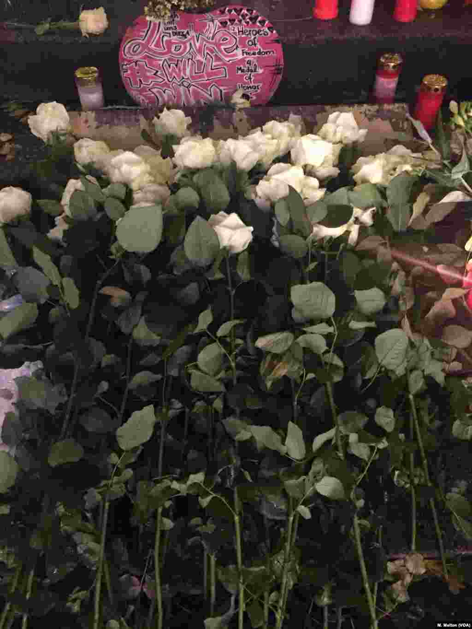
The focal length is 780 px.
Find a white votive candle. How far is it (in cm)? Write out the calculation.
Position in the image: (89, 88)
Opposite edges: (85, 67), (94, 108)
Apparent size = √((94 − 85)² + (108 − 67)²) = 42 px
Actual size ≈ 9.1 cm
Depth = focal length × actual size / apparent size = 780 × 9.1 / 42 = 169.0 cm
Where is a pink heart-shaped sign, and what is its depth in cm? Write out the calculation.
Position in the image: (201, 58)
Opposite edges: (120, 65), (282, 52)
Apparent size = √((282 − 120)² + (65 − 52)²) = 163 px
Actual size ≈ 39.1 cm
Depth = focal length × actual size / apparent size = 780 × 39.1 / 163 = 187.1 cm
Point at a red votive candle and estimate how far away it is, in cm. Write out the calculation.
Position in the image: (430, 98)
Opposite edges: (425, 128), (437, 74)
Apparent size = √((437 − 425)² + (128 − 74)²) = 55 px
Actual size ≈ 13.0 cm
Depth = focal length × actual size / apparent size = 780 × 13.0 / 55 = 184.4 cm
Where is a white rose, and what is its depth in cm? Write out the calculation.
Position in the image: (346, 227)
Opposite edges: (313, 237), (372, 217)
Apparent size = √((372 − 313)² + (237 − 217)²) = 62 px
Actual size ≈ 8.8 cm
Depth = focal length × actual size / apparent size = 780 × 8.8 / 62 = 110.7 cm
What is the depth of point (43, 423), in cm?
101.5
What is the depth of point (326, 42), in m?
2.155
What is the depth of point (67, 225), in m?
1.101
